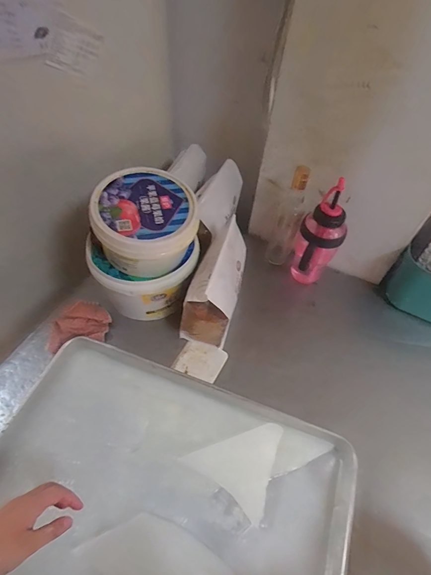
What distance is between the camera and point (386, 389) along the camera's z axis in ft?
2.349

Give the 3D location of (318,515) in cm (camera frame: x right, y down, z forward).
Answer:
(17.3, 38.3, 56.9)

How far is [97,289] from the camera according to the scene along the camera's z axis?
797mm

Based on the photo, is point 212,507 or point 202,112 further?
point 202,112

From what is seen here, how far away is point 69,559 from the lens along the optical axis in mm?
501

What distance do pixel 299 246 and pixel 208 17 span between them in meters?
0.632

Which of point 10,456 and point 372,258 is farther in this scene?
point 372,258

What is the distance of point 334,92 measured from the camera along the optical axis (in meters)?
0.620

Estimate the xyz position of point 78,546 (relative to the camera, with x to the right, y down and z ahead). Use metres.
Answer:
(-0.208, 0.392, 0.513)

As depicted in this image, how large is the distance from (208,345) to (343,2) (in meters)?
0.648

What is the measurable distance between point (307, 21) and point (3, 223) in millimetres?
850

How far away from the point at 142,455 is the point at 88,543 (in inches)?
5.55

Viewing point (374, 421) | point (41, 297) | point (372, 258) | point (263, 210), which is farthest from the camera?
point (41, 297)

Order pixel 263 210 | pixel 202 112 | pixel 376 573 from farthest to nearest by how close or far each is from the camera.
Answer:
pixel 202 112
pixel 263 210
pixel 376 573

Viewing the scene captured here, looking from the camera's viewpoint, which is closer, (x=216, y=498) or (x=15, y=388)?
(x=216, y=498)

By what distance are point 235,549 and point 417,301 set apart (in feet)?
2.066

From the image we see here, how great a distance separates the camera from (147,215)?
639 mm

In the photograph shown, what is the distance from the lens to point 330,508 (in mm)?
575

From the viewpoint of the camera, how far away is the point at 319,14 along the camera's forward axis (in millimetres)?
543

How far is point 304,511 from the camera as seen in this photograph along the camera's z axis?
57.1cm

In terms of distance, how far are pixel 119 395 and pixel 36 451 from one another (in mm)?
160

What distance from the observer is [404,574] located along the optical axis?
528 mm

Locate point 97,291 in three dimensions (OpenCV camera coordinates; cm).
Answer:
(-27.5, 1.0, 79.2)
